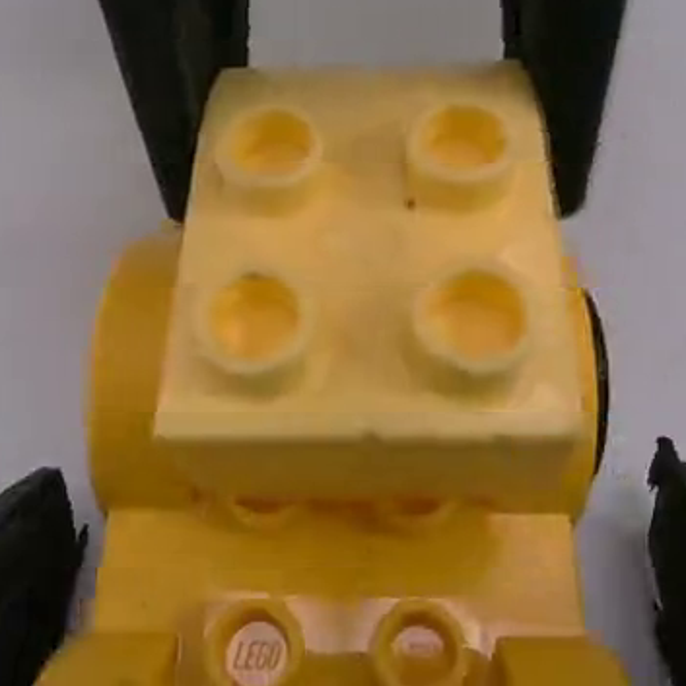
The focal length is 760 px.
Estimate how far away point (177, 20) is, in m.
0.07
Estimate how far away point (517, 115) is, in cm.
7.2
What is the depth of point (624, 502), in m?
0.10
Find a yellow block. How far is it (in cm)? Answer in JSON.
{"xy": [372, 333], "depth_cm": 6.2}
